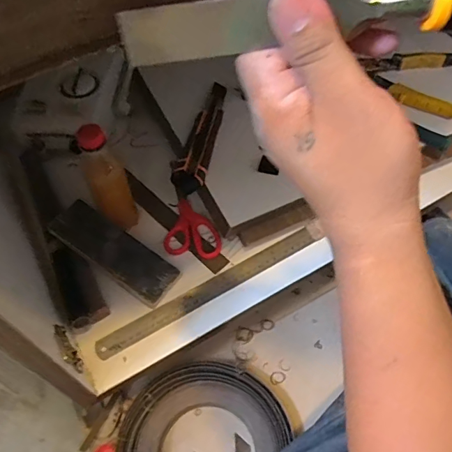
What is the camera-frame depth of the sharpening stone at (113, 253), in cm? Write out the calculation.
Edges: (60, 213), (167, 291)
Real size across the line of sight ≈ 17.4 cm
Size in the image = √((167 - 60)² + (291 - 213)²) = 132 px
Focal length ≈ 440 px
Depth = focal length × real size / size in the image = 440 × 17.4 / 132 = 58.0 cm
